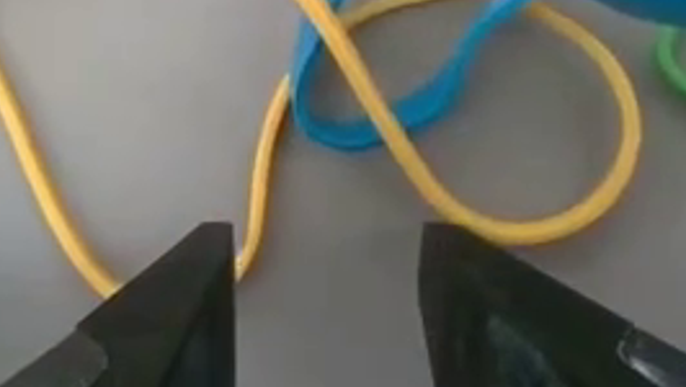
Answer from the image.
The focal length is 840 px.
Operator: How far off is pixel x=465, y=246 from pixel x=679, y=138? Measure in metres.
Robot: 0.033 m
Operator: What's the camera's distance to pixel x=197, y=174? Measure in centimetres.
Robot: 11.8 cm
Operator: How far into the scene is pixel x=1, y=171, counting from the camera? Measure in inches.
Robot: 4.8 in
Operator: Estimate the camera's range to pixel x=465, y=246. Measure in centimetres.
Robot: 10.0 cm
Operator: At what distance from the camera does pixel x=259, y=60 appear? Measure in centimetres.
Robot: 11.4 cm
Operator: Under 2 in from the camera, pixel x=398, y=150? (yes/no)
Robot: No
